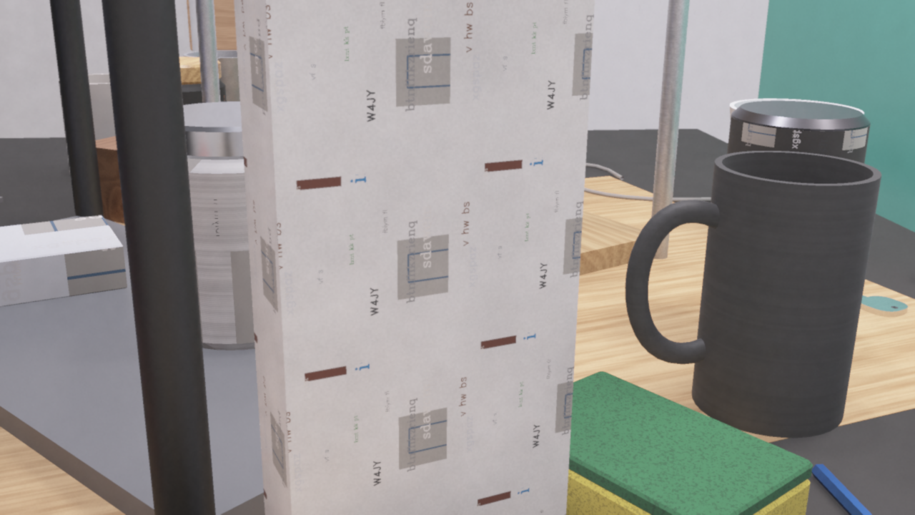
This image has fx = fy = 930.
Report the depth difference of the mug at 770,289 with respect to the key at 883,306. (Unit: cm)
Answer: Approximately -15.8 cm
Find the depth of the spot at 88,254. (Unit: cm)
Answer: Approximately 51.4 cm
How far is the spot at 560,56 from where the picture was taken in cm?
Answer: Approximately 25.4 cm
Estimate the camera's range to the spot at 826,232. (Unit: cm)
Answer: Approximately 36.9 cm
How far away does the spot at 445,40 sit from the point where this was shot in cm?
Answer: Approximately 23.8 cm
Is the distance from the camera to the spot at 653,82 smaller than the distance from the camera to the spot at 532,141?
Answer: No
